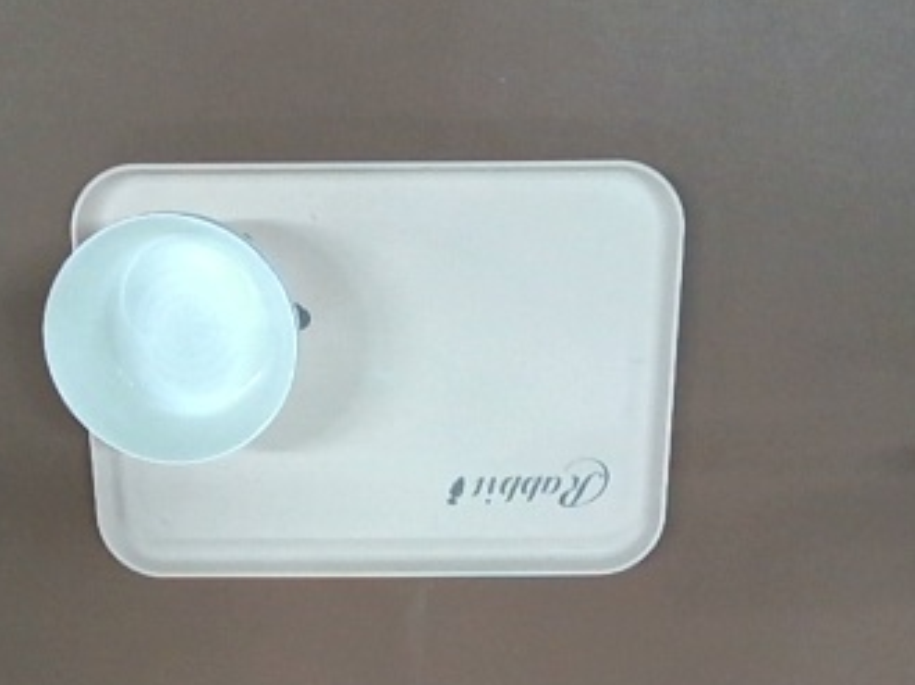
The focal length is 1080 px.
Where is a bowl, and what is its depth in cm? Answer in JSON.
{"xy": [170, 334], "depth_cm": 54.4}
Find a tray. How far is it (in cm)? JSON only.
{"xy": [539, 317], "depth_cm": 55.7}
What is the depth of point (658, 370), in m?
0.564
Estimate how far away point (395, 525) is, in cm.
59.0
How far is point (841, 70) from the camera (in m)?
0.522
